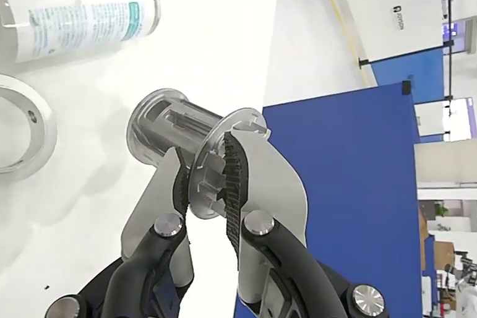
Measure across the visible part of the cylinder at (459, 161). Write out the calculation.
Actual size ≈ 7.3 cm
Opposite edges: (459, 141), (461, 182)
Size in pixels = √((461 − 459)² + (182 − 141)²) = 41 px
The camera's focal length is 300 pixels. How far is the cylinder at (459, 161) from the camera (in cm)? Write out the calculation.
Distance from the camera = focal length × actual size ÷ size in pixels = 300 × 7.3 ÷ 41 = 53.4 cm
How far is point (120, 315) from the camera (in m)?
0.066
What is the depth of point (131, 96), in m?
0.214
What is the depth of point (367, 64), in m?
4.201
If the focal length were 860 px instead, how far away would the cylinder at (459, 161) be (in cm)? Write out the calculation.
Distance from the camera = focal length × actual size ÷ size in pixels = 860 × 7.3 ÷ 41 = 153.1 cm
